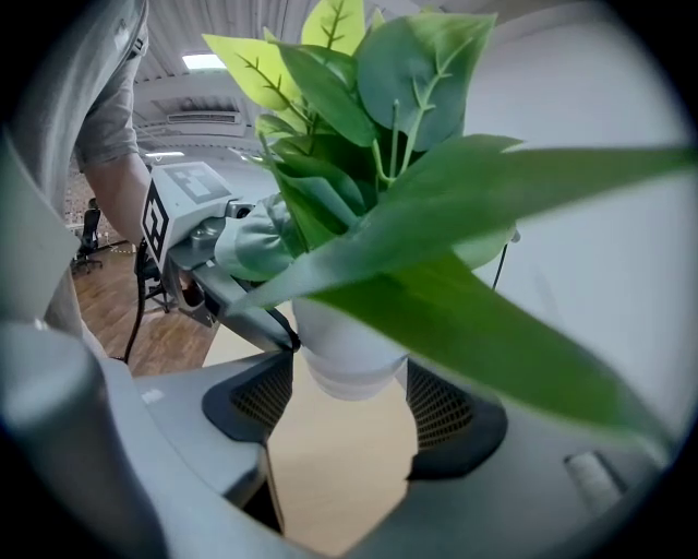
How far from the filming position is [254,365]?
60mm

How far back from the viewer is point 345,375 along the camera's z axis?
0.289 ft

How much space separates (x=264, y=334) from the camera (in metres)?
0.096

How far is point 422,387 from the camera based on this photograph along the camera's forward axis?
0.068 metres

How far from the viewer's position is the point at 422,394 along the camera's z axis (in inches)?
2.65

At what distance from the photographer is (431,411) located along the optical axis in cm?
5.9
